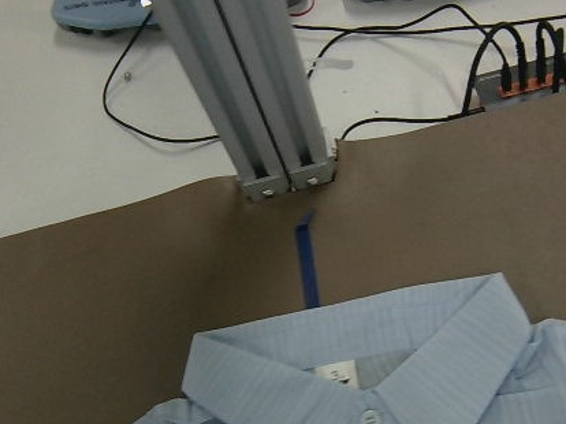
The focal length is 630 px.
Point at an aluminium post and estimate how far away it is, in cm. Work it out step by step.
Pixel: (260, 99)
Endpoints: (195, 91), (301, 58)
Span in the image = sqrt((301 - 195)**2 + (91 - 58)**2) = 111 px
Real span ~ 6.3 cm
Distance = focal length * real span / span in the image = 630 * 6.3 / 111 = 35.8 cm
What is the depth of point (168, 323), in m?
0.432
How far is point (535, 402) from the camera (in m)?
0.366
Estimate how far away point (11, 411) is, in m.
0.427
